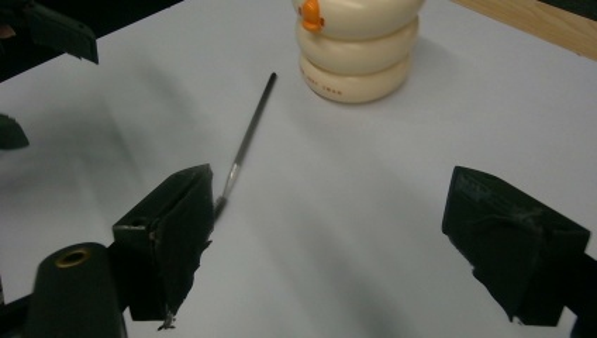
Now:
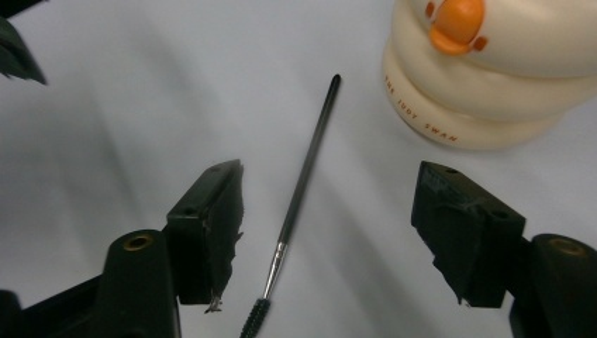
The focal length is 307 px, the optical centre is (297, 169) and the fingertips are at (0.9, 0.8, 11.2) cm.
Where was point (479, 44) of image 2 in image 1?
[321, 22]
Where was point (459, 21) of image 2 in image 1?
[311, 13]
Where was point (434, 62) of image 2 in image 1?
[313, 42]
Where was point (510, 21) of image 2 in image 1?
[330, 8]
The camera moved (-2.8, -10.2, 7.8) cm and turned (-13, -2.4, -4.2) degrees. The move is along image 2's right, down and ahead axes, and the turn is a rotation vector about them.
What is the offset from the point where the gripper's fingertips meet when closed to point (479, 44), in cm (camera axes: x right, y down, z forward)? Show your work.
Same point in image 1: (321, 22)
Lens distortion: small
With the camera's turn undone = (321, 22) rotated by (13, 2.4, 4.2) degrees = (354, -74)
Disparity in x = 354 - 479 = -125 px
Pixels from centre = 354 - 297 = 57 px
Depth = (focal length * move right - pixels from centre * move ahead) / disparity = (307 * (-2.8) - 57 * 7.8) / (-125) = (-859.6 - 444.6) / (-125) = -1304.2 / (-125) = 10.4 cm
Right of the camera = (x - centre x) * depth / focal length = (479 - 297) * 10.4 / 307 = 6.2 cm
Down from the camera = (y - centre y) * depth / focal length = (44 - 169) * 10.4 / 307 = -4.2 cm
From the fingertips = (right, down, depth) - fingertips = (6.2, -4.2, 10.4) - (0.9, 0.8, 11.2) = (5.3, -5.0, -0.8) cm
Between the fingers? no
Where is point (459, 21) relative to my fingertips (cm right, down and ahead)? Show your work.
Same point in image 1: (311, 13)
Lens distortion: small
With the camera's turn undone = (311, 13) rotated by (13, 2.4, 4.2) degrees = (343, -87)
Disparity in x = 343 - 459 = -116 px
Pixels from centre = 343 - 297 = 46 px
Depth = (focal length * move right - pixels from centre * move ahead) / disparity = (307 * (-2.8) - 46 * 7.8) / (-116) = (-859.6 - 358.8) / (-116) = -1218.4 / (-116) = 10.5 cm
Right of the camera = (x - centre x) * depth / focal length = (459 - 297) * 10.5 / 307 = 5.5 cm
Down from the camera = (y - centre y) * depth / focal length = (21 - 169) * 10.5 / 307 = -5.1 cm
From the fingertips = (right, down, depth) - fingertips = (5.5, -5.1, 10.5) - (0.9, 0.8, 11.2) = (4.6, -5.9, -0.7) cm
Between the fingers? no
